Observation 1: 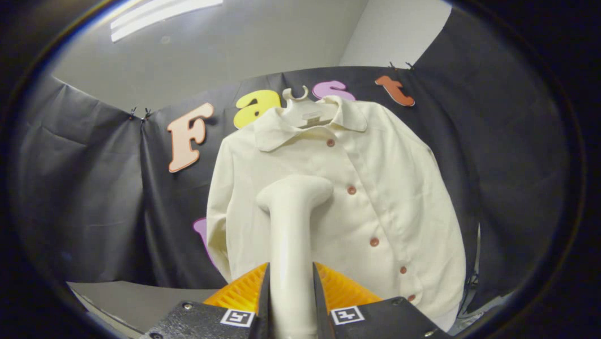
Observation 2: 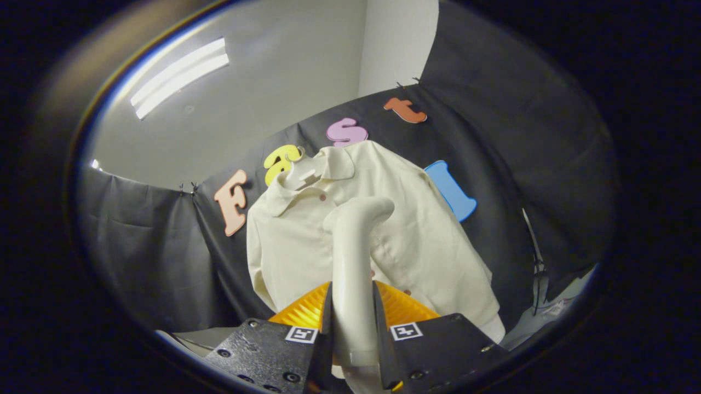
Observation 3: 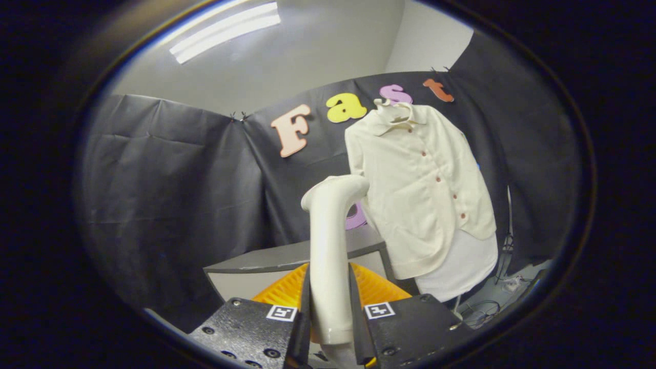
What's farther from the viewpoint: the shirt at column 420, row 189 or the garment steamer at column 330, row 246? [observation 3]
The shirt.

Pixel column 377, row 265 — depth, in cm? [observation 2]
Around 29.8 centimetres.

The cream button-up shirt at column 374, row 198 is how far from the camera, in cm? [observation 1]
Around 28.6 centimetres.

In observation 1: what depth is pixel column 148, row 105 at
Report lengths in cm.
Around 164.2 centimetres.

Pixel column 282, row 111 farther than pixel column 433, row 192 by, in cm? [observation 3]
Around 54.1 centimetres.

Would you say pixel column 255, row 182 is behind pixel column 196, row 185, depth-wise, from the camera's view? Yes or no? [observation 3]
Yes.

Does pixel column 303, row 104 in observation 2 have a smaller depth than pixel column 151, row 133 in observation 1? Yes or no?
No.

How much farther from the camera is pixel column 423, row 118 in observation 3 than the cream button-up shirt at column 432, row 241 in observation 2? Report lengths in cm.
18.5 centimetres.

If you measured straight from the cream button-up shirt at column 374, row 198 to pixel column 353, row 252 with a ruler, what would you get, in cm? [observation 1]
Around 10.6 centimetres.

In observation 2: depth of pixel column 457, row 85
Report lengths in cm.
Around 77.2 centimetres.

